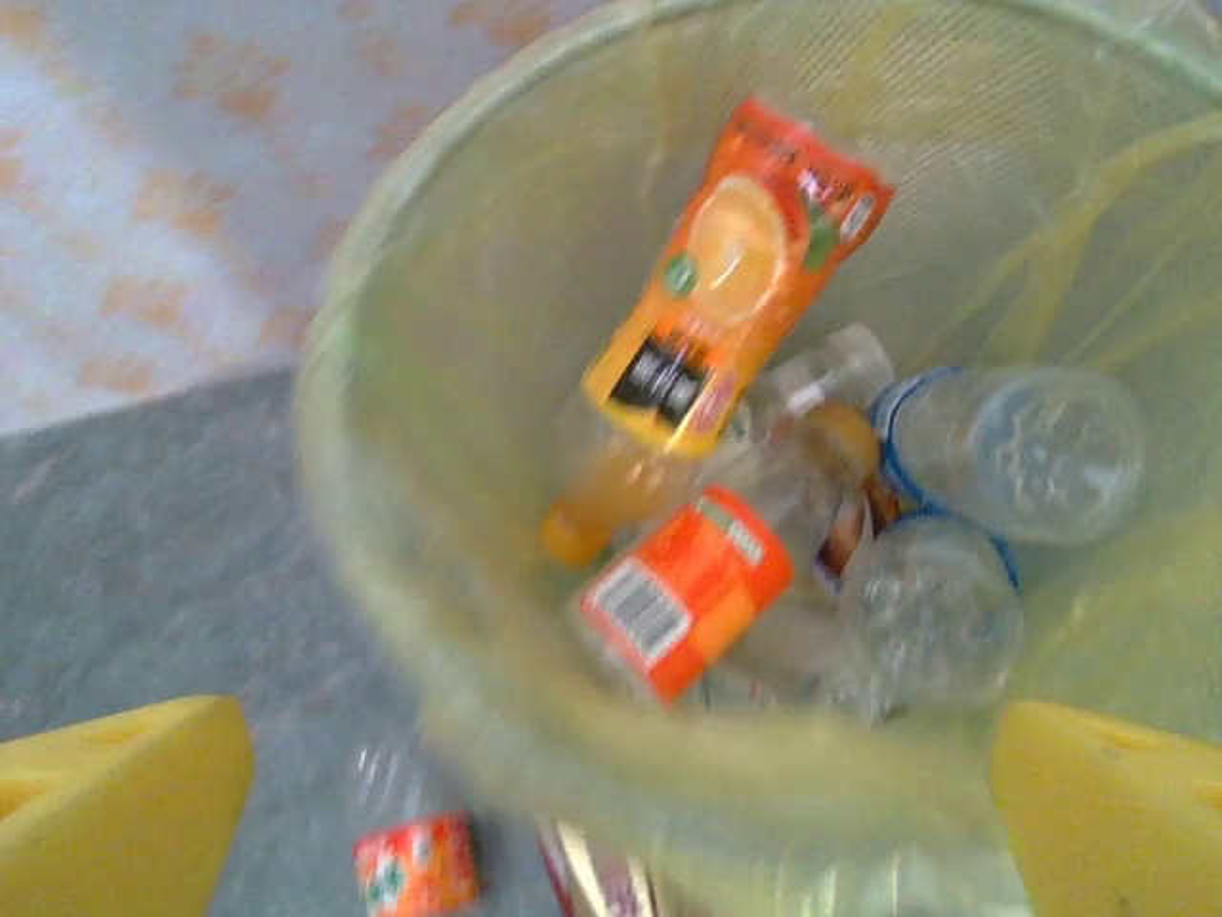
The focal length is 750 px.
The estimated depth of the bin seen at x=380, y=574 from the camera is 170 mm.
A grasp on the orange-labelled bottle seen at x=684, y=595 requires a jaw opening of about 54 mm.
The actual distance between the orange-labelled bottle seen at x=684, y=595 and the orange juice bottle seen at x=736, y=277 is close to 119 mm.
Looking through the camera, the orange juice bottle seen at x=736, y=277 is about 258 mm away.
